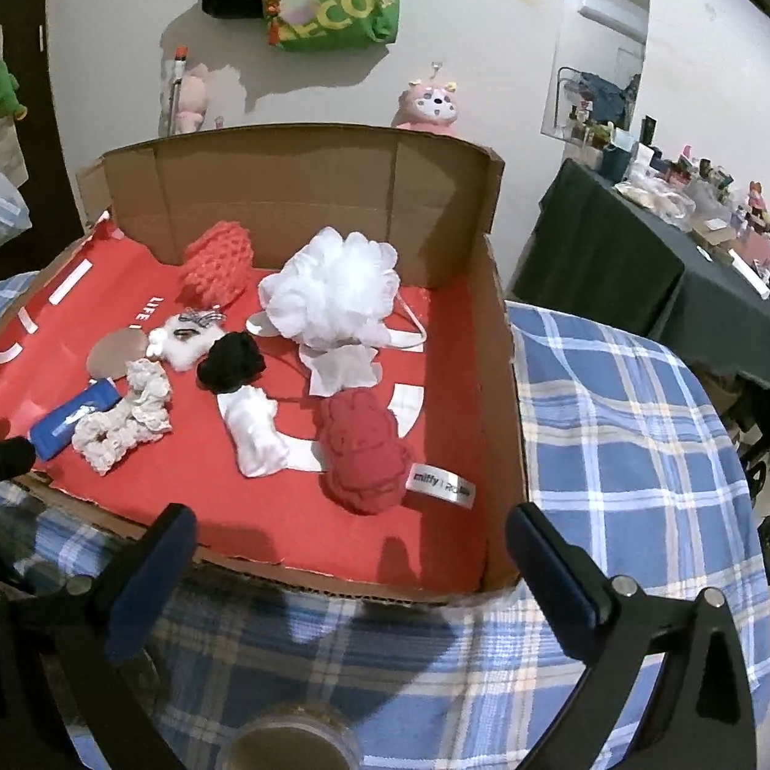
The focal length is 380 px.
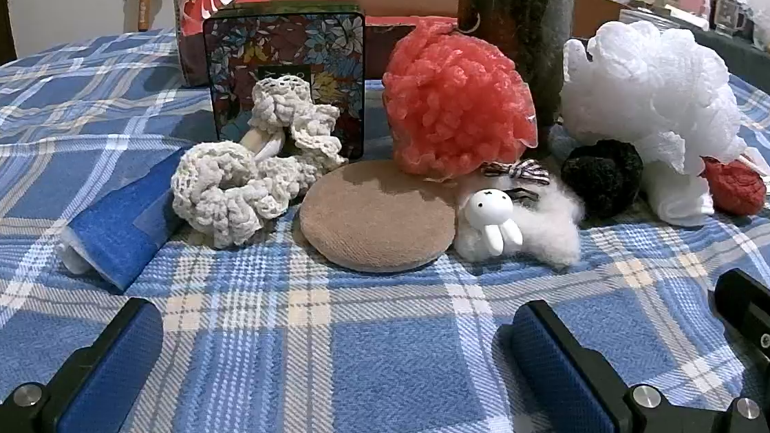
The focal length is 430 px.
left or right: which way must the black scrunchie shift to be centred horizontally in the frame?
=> left
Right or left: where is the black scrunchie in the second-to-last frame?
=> left
